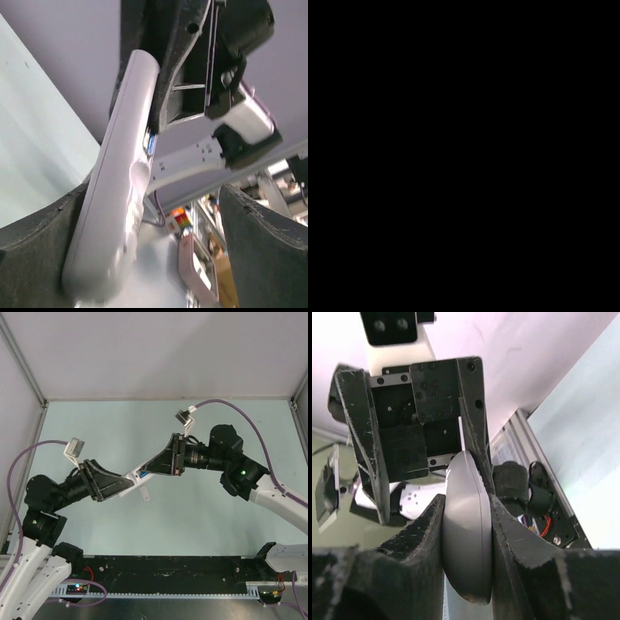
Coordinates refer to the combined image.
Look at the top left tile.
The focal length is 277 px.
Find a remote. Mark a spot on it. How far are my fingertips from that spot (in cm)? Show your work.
Where the fingertips would meet: at (156, 189), depth: about 14.9 cm
Remote: at (121, 183), depth: about 12.1 cm
Forward = object depth - fingertip depth = 12.1 - 14.9 = -2.8 cm
Right of the fingertips: about -1.5 cm
Down from the fingertips: about -0.6 cm
Straight-line distance = sqrt(forward^2 + right^2 + down^2) = sqrt((-2.8)^2 + (-1.5)^2 + (-0.6)^2) = 3.2 cm
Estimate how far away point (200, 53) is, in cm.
20.9
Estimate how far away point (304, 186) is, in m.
0.963
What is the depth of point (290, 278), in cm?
7.0
